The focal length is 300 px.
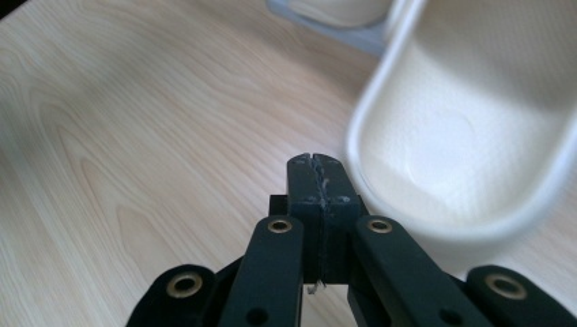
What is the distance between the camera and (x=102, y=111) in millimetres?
244

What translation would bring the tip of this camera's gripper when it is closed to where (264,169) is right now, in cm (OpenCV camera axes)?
(-2.4, -0.2, 7.9)

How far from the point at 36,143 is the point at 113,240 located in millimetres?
128

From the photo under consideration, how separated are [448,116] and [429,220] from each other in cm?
6.8

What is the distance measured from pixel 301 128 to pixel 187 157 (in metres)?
0.083

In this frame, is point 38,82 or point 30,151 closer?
point 30,151

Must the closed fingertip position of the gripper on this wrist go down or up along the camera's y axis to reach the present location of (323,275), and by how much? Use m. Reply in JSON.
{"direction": "down", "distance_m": 0.023}

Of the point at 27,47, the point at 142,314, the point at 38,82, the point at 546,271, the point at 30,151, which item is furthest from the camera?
the point at 27,47

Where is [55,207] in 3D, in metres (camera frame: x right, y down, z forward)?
(-0.168, 0.032, 0.212)

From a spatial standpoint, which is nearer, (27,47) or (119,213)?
(119,213)

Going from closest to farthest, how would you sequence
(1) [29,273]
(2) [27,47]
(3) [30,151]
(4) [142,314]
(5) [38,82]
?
(4) [142,314], (1) [29,273], (3) [30,151], (5) [38,82], (2) [27,47]

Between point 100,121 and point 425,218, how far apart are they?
250 millimetres

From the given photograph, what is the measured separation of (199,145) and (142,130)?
0.054m

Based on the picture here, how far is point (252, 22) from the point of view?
0.254m

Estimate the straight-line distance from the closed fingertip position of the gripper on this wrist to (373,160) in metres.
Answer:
0.080

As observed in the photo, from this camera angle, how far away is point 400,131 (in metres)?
0.183

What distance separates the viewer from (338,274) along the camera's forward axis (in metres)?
0.078

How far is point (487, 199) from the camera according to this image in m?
0.157

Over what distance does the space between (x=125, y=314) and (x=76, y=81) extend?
0.700ft

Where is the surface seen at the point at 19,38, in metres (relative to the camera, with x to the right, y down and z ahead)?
(-0.288, -0.133, 0.316)

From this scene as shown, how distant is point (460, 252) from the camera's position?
0.142 meters

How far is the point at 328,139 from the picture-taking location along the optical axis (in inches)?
7.54

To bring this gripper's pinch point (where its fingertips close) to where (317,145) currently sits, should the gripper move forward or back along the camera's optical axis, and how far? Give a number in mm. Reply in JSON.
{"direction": "forward", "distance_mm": 79}

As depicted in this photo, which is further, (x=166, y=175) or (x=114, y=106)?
(x=114, y=106)

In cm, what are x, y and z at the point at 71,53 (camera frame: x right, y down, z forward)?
(-21.2, -10.7, 28.7)

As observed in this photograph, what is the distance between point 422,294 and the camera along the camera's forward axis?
5.1cm

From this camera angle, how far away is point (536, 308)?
0.049 metres
